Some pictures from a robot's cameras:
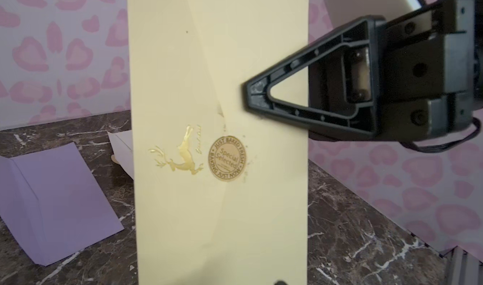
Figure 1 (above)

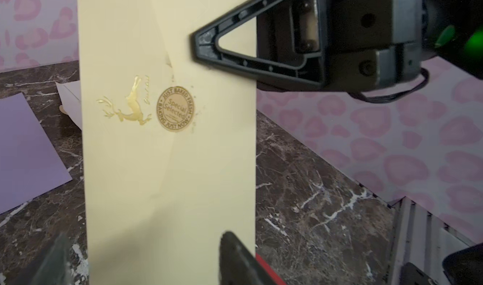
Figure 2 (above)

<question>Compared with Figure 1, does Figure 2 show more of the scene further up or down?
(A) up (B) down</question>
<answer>(B)</answer>
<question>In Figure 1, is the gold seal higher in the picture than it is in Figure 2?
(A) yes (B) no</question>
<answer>(B)</answer>
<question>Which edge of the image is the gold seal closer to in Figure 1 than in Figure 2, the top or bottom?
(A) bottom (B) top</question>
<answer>(A)</answer>
